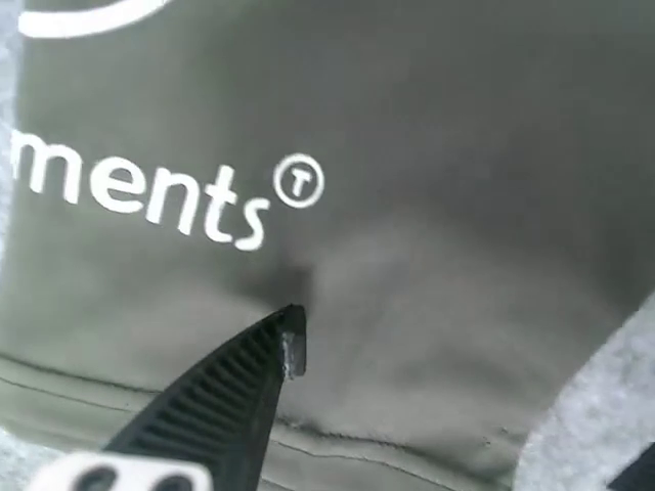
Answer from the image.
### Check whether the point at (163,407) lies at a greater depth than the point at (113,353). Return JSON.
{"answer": false}

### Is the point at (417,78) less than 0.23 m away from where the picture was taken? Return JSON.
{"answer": true}

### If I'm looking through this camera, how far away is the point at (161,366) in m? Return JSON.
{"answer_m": 0.144}

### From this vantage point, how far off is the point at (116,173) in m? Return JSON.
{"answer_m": 0.121}

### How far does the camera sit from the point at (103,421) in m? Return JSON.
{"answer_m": 0.152}

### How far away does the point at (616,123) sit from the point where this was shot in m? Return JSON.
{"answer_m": 0.117}

